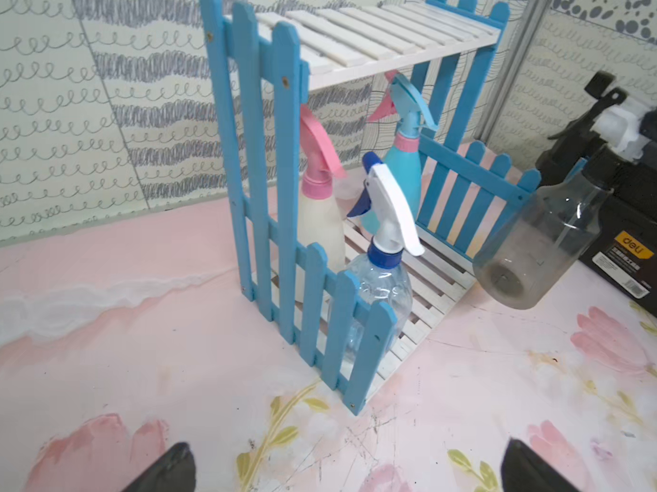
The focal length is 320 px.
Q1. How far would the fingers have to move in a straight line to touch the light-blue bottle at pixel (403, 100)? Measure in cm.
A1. 38 cm

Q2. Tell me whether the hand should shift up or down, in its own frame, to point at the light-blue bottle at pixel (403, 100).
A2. up

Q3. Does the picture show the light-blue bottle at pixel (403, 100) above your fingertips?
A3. yes

